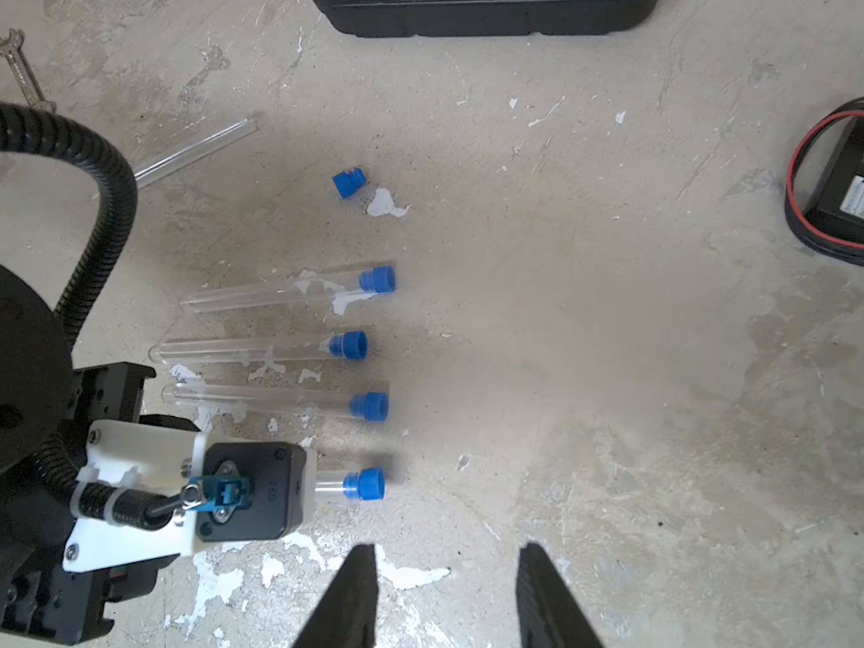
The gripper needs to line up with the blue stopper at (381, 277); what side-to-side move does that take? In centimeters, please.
Left: 4.1 centimeters.

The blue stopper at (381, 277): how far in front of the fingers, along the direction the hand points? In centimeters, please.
20.0 centimeters.

